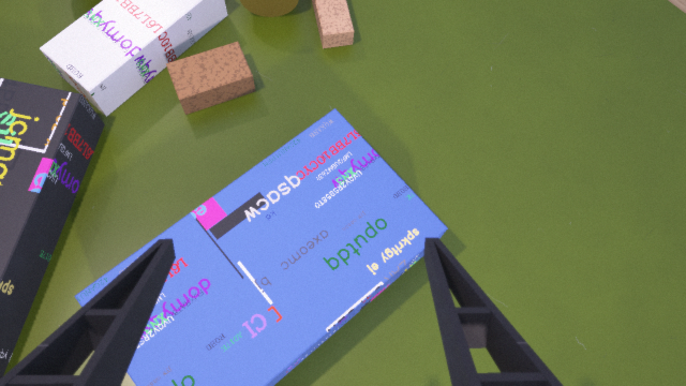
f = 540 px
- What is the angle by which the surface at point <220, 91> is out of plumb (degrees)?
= 1
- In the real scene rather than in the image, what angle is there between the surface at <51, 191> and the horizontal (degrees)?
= 90
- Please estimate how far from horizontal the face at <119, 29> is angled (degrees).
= 0
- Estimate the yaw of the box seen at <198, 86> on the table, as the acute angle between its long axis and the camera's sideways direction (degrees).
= 23
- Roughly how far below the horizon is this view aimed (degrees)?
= 69
